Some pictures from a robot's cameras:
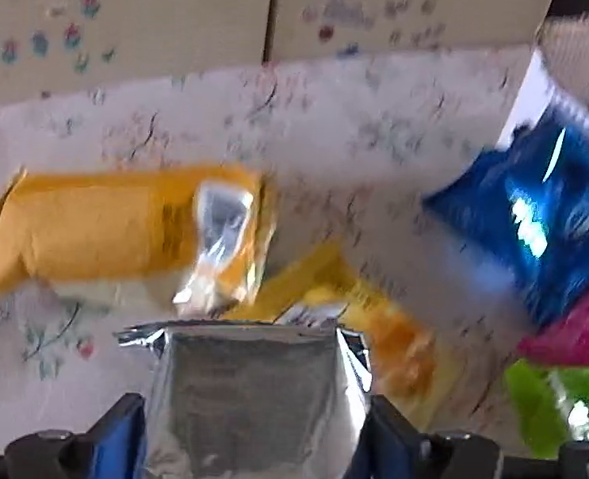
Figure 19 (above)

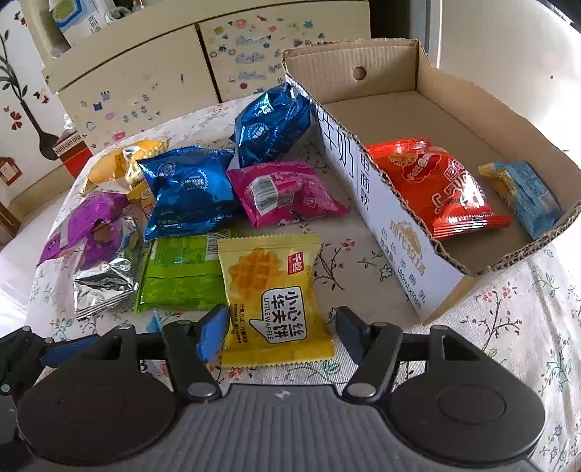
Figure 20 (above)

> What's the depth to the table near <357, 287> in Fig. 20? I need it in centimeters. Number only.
17.1
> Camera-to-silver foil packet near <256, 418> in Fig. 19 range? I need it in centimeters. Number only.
12.2
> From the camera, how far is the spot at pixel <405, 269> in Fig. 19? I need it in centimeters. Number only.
26.7
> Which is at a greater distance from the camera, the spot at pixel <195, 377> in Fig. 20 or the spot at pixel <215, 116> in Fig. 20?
spot at pixel <215, 116> in Fig. 20
